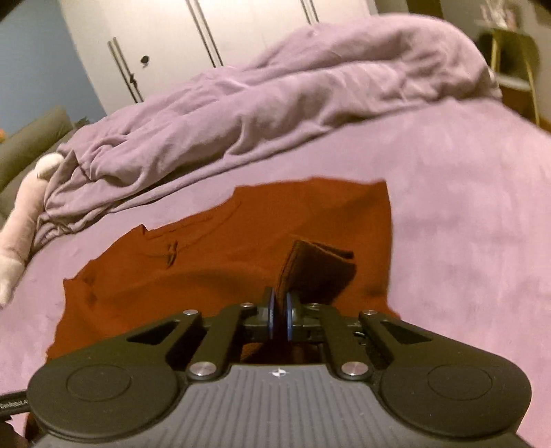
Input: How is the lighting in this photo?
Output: Soft indoor daylight, fairly even
Input: Tell me which of pixel <187, 327> and the wardrobe doors at pixel <206, 38> is more distant from the lens. Reply in plain English.
Output: The wardrobe doors at pixel <206, 38> are more distant.
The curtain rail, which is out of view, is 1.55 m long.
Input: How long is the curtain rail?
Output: The curtain rail is 1.55 m long.
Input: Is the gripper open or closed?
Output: The gripper looks closed, with its fingertips together.
Input: what's the real distance pixel <306, 287> to the wardrobe doors at pixel <206, 38>
In inches, please. Reply in plain English.
Output: Close to 83.4 in.
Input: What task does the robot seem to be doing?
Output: Handling or folding a brown cloth
